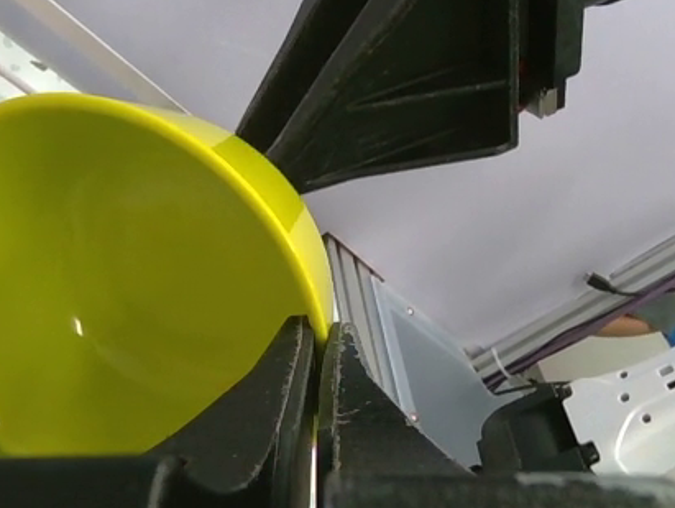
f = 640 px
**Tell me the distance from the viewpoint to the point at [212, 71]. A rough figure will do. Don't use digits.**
Twenty inches

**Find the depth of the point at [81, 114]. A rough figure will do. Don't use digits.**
Six inches

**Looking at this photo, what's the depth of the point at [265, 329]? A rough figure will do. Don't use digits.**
Seven inches

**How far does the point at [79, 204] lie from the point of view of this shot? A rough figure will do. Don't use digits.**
Seven inches

